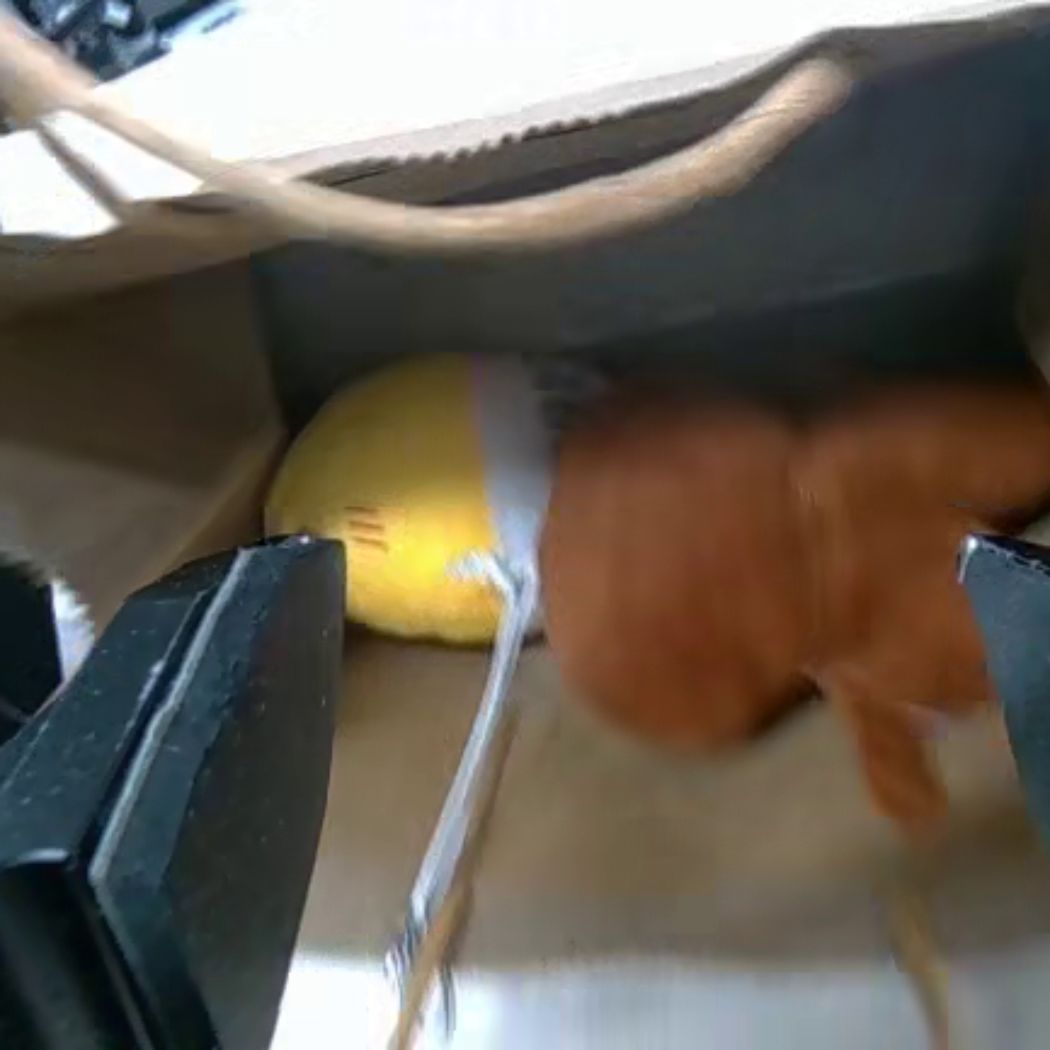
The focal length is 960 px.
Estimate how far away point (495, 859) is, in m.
0.186
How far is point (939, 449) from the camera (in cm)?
16.9
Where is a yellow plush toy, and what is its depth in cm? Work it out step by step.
Location: (423, 466)
Opposite edges: (371, 627), (451, 358)
Size in the image = √((451 − 371)² + (627 − 358)²) = 281 px
Actual size ≈ 6.3 cm
Distance from the camera = focal length × actual size / size in the image = 960 × 6.3 / 281 = 21.5 cm
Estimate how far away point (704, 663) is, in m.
0.167
